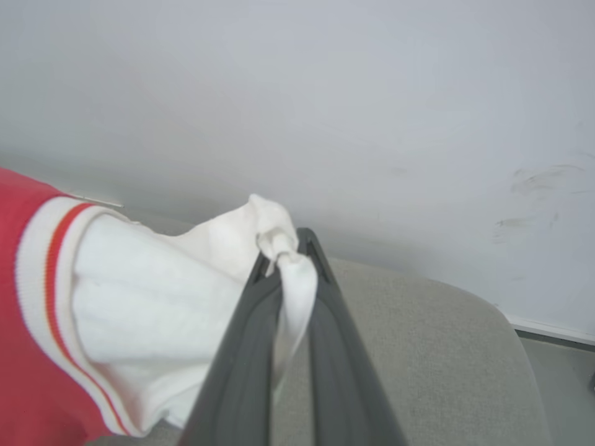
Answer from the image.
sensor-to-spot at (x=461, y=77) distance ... 352 mm
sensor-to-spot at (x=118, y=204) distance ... 573 mm
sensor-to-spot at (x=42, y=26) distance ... 344 mm
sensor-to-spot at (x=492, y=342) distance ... 396 mm
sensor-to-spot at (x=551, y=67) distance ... 332 mm
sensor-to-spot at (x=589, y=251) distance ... 536 mm
